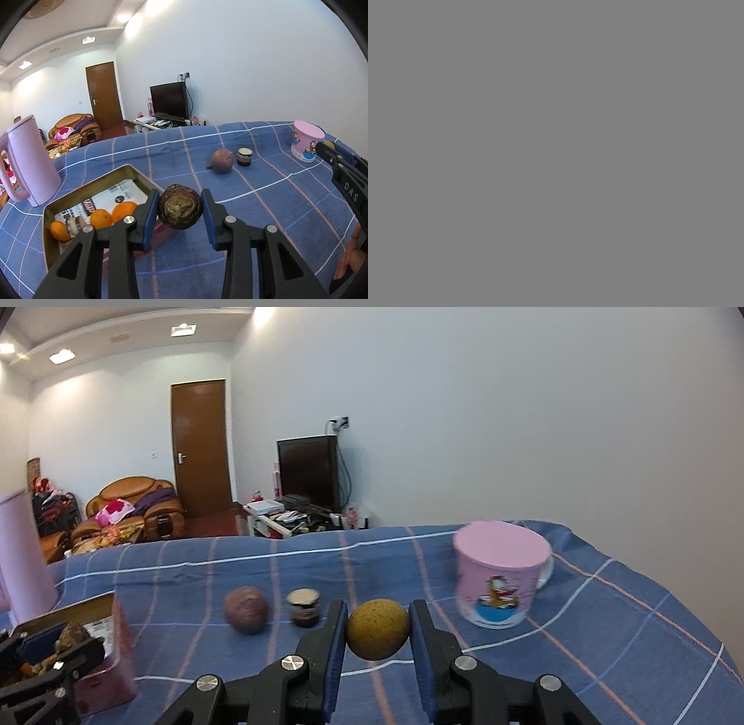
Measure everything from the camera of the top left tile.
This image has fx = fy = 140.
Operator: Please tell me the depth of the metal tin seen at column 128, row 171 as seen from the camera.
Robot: Its depth is about 26 centimetres.
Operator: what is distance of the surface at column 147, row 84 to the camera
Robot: Estimated at 222 centimetres.
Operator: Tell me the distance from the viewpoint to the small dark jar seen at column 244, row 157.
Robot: The depth is 28 centimetres.
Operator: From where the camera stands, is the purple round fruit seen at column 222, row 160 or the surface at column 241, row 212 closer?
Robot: The surface at column 241, row 212 is the nearer one.
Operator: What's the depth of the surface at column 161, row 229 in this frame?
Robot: Depth: 15 centimetres.
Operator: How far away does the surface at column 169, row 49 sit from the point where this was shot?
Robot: Estimated at 148 centimetres.
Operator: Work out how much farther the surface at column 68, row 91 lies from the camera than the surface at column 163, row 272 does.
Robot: 248 centimetres.
